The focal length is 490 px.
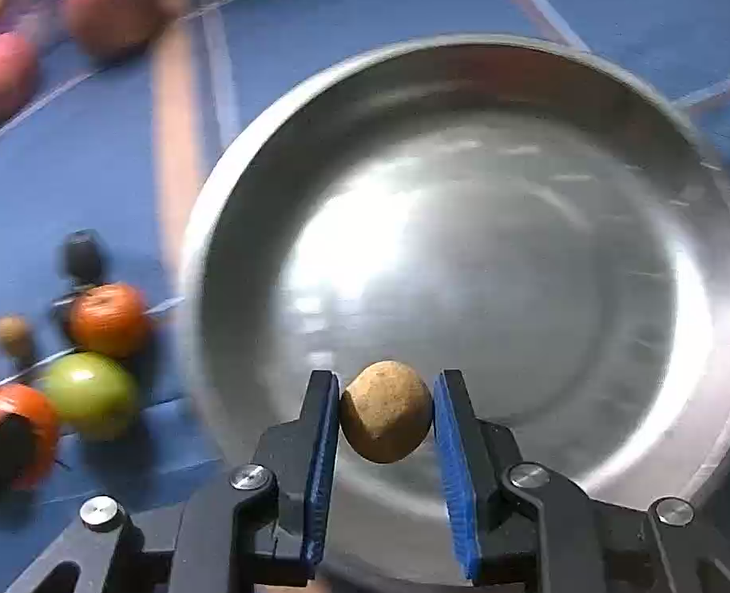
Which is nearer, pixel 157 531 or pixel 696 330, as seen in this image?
pixel 157 531

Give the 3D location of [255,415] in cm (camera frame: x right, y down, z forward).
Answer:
(-4.3, 4.7, 18.3)

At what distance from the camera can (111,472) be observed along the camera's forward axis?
20.3 cm

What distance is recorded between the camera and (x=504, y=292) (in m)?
0.198

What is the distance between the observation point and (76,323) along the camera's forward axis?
8.01 inches

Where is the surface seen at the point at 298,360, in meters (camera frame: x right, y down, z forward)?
(-0.028, 0.027, 0.205)

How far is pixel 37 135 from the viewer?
30.1cm

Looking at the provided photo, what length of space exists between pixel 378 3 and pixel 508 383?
242mm

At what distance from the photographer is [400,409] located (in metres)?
0.112

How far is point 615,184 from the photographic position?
0.201 meters

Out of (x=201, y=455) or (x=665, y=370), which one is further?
(x=201, y=455)

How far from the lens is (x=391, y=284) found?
0.688 feet

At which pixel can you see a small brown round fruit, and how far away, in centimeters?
(387, 422), 11.1 centimeters

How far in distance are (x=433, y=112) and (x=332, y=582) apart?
0.709ft

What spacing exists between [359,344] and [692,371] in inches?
5.45

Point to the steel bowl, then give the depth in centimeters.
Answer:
[727, 206], 15.8 centimeters

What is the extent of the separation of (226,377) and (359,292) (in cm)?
6.8

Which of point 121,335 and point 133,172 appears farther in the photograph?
point 133,172

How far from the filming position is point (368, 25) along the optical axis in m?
0.266
